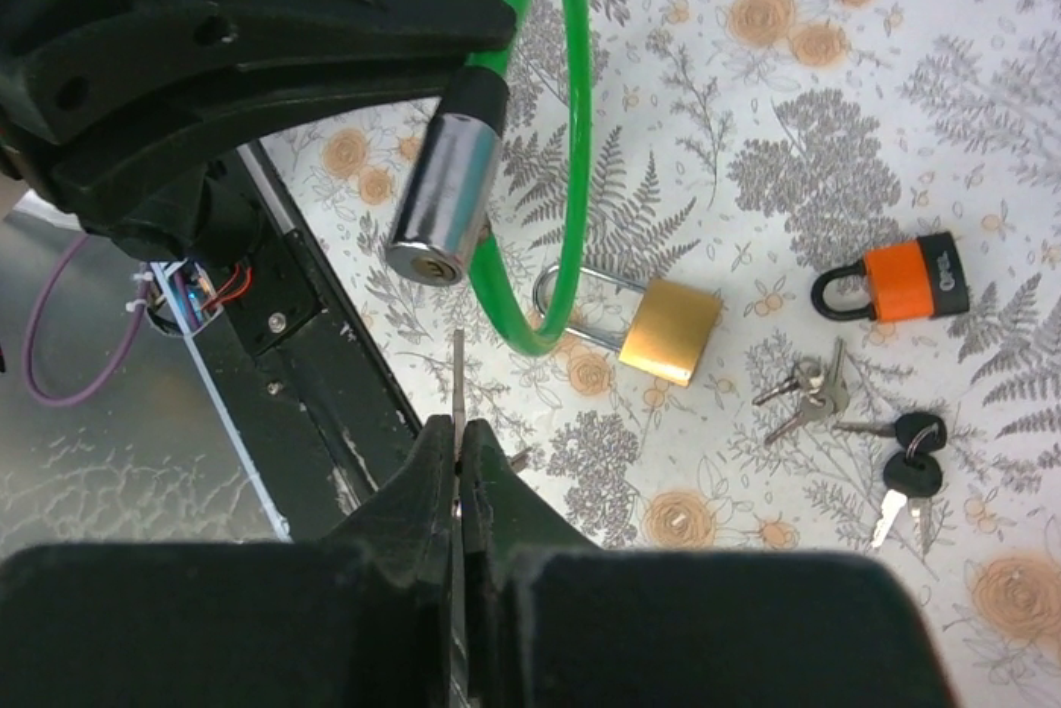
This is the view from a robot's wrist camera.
Operator: A tool is carried from the key at (916, 427) straight over to the brass padlock at (661, 347). Does it head right or left in the picture?
Robot: left
Operator: If the aim is to nudge the brass padlock at (661, 347) so it ends up nearer the orange padlock at (911, 271), should the gripper contact the brass padlock at (661, 347) on its left or right side from the camera's perspective?
Robot: left
